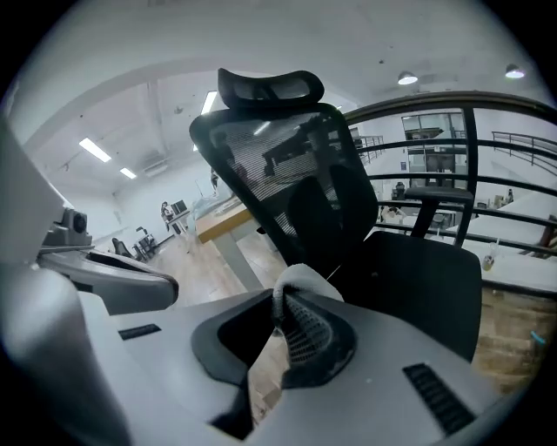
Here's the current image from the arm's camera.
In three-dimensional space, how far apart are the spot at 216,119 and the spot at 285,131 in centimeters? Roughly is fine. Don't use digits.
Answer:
Eighteen centimetres.
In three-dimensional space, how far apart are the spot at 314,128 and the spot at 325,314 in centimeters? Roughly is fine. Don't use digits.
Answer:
Forty-six centimetres.
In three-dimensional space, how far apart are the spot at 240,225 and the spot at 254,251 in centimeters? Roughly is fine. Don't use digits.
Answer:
One hundred thirty-four centimetres.
